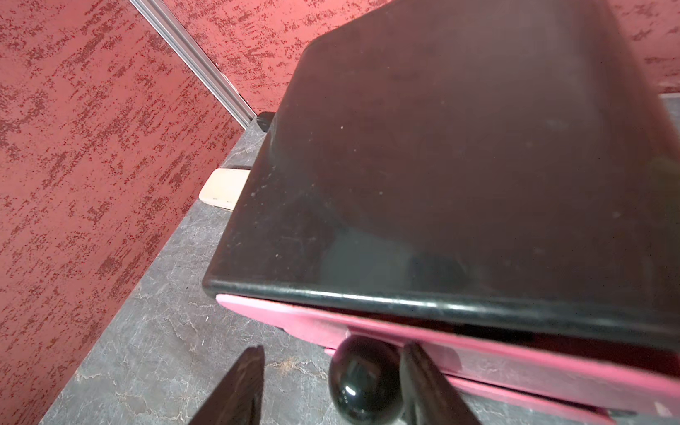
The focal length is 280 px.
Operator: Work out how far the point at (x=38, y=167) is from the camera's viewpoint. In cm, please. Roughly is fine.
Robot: 43 cm.
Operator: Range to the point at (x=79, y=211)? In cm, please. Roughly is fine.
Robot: 48 cm.
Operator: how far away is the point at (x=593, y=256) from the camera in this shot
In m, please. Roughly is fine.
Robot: 0.07 m.
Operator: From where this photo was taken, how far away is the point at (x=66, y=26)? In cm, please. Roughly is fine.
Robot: 43 cm.
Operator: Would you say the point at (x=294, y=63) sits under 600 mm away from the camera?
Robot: Yes.
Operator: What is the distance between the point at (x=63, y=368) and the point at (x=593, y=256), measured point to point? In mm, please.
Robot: 767 mm.
